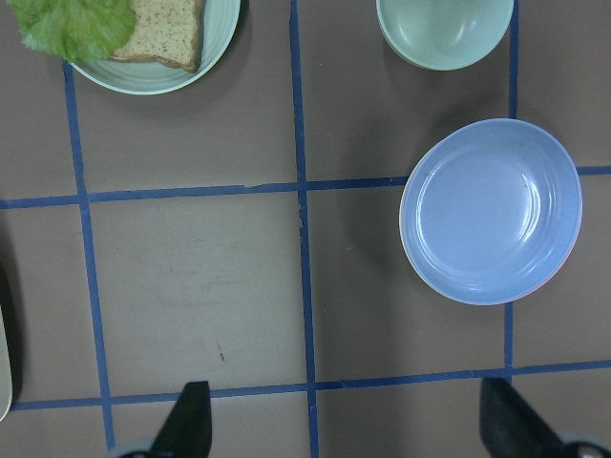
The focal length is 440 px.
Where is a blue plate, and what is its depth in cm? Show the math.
Position in the image: (491, 212)
Edge pixels: (407, 255), (576, 170)
Size in pixels = sqrt((576 - 407)**2 + (255 - 170)**2) = 189 px
Physical size ~ 20.3 cm
Distance from the camera = focal length * physical size / size in pixels = 440 * 20.3 / 189 = 47.3 cm
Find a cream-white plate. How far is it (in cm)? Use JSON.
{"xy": [154, 78], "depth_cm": 47.0}
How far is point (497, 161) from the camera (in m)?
0.50
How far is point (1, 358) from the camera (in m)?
0.49
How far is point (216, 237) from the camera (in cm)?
50.4
